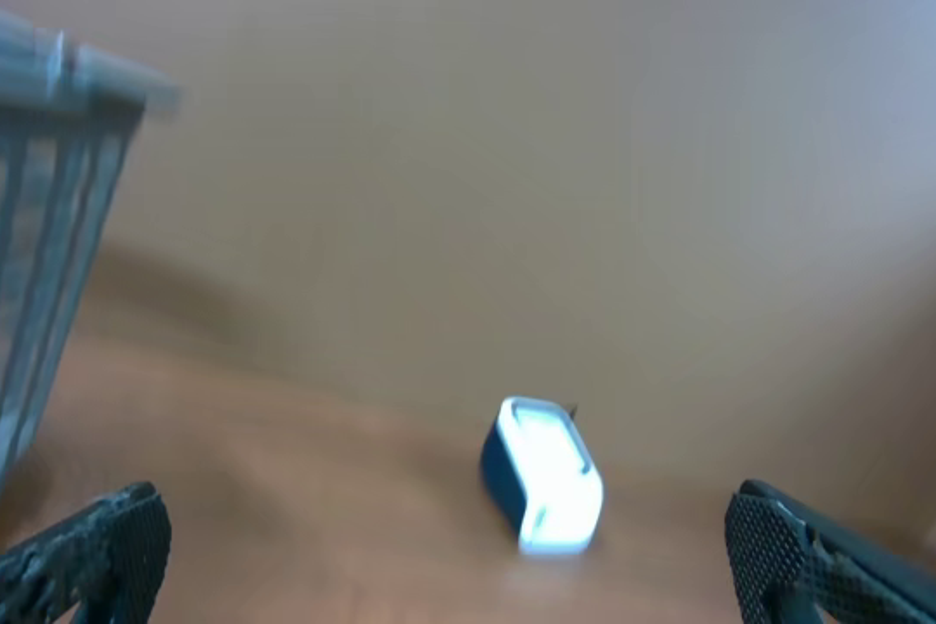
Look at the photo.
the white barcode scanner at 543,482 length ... 15.8 cm
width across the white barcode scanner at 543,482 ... 10.5 cm
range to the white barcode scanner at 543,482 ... 50.8 cm
